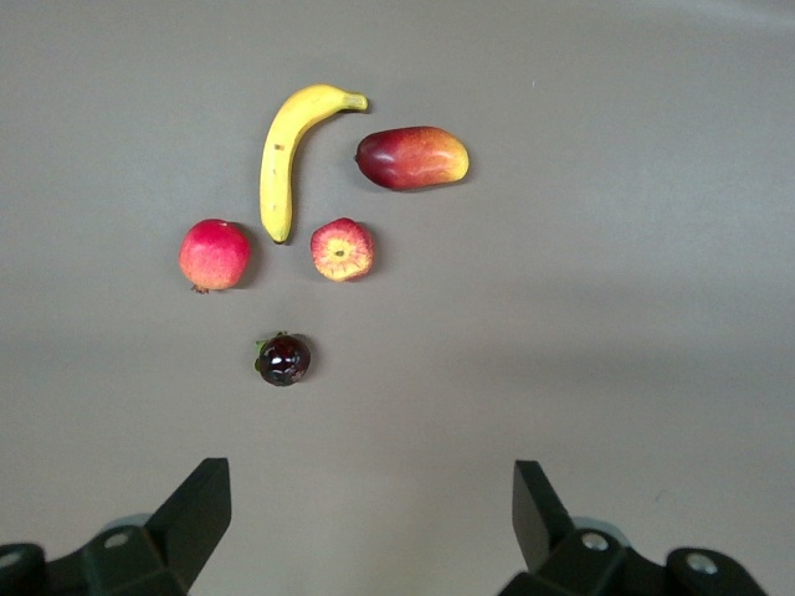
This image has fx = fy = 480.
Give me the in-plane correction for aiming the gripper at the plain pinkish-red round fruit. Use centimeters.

19.3 cm to the left / 8.7 cm up

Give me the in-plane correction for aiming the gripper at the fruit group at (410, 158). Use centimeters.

1.9 cm to the right / 18.5 cm up

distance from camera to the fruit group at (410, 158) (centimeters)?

Around 51.1 cm

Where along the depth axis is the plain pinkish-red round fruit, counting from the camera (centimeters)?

Around 52.1 cm

